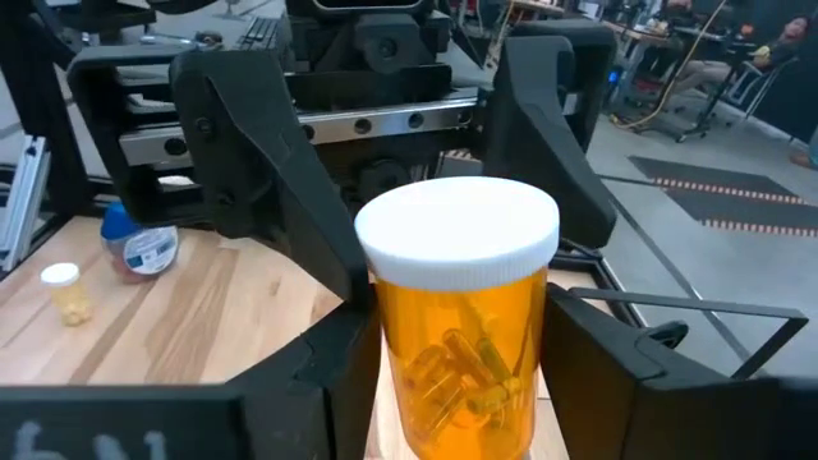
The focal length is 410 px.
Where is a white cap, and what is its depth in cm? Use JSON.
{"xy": [458, 234], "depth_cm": 8.4}
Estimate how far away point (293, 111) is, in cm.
11.1
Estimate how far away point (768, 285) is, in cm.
239.0
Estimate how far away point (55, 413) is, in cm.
3.5
